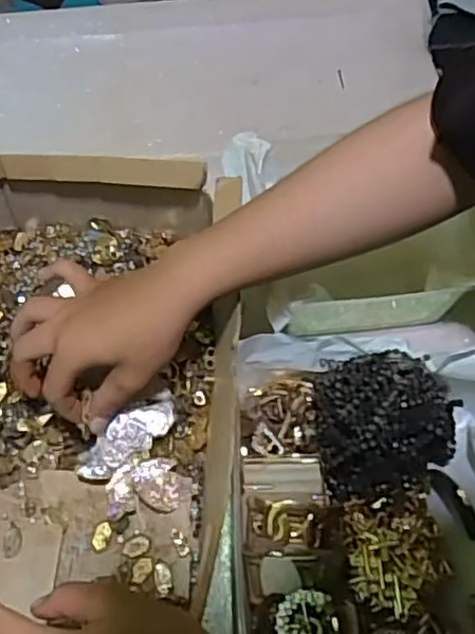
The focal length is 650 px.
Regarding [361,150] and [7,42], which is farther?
[7,42]

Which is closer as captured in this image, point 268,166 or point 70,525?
point 70,525

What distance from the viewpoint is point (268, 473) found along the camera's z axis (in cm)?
43.0

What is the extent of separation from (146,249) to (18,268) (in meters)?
0.109

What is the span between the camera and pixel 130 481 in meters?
0.454

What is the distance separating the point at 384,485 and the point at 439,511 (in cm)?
5.1

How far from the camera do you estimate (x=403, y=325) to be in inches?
21.67

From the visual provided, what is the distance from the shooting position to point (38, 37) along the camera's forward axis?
688 mm

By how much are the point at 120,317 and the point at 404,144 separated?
198mm

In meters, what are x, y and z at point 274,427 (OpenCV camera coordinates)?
(0.022, 0.072, 0.459)

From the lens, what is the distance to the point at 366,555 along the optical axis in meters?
0.422

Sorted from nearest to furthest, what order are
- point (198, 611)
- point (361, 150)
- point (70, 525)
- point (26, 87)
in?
1. point (198, 611)
2. point (361, 150)
3. point (70, 525)
4. point (26, 87)

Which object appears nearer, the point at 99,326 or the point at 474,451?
the point at 99,326

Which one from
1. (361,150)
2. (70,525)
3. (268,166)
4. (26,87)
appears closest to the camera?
(361,150)

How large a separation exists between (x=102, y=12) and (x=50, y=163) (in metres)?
0.323

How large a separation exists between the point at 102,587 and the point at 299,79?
546 millimetres

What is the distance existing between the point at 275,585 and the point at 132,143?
432 mm

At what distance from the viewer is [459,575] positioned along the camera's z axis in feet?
1.521

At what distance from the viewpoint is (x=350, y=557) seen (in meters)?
0.424

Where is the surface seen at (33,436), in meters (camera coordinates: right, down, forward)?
(-0.151, 0.086, 0.472)

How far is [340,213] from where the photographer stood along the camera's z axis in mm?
389

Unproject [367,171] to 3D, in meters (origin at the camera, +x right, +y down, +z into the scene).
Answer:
(0.074, -0.086, 0.387)

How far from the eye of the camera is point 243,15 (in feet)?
2.339
